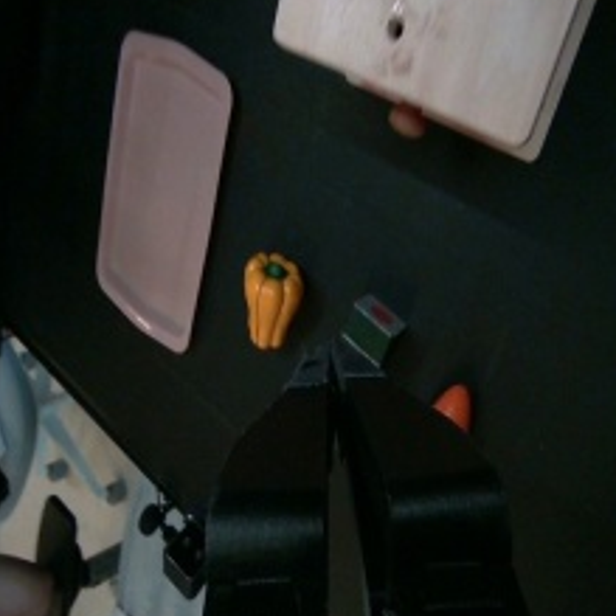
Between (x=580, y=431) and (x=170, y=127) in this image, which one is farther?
(x=170, y=127)

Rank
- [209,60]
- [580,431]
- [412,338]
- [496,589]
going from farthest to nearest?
[209,60] → [412,338] → [580,431] → [496,589]

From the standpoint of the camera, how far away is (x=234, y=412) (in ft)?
1.459

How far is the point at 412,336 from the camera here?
0.350 metres

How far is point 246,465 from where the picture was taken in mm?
81

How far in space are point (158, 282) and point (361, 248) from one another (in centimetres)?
22.8

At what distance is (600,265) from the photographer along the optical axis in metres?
0.283

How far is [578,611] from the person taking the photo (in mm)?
312

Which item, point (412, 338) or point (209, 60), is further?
point (209, 60)

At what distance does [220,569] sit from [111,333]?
1.659ft

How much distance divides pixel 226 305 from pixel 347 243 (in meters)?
0.136

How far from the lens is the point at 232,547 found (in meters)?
0.070

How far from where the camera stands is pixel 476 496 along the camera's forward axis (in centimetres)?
7.1

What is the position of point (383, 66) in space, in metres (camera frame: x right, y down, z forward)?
(0.046, -0.111, 0.270)

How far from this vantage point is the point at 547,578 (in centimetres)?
32.0

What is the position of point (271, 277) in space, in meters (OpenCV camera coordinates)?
(-0.029, -0.019, 0.359)

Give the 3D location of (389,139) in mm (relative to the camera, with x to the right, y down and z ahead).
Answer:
(63, -98, 341)

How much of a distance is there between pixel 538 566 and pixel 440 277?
17.7 centimetres

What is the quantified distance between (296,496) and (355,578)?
0.371 m

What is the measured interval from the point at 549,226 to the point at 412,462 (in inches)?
10.53

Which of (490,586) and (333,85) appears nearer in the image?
(490,586)

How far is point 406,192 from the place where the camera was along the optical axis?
0.339 metres

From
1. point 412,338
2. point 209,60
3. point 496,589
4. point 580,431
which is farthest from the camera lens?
point 209,60
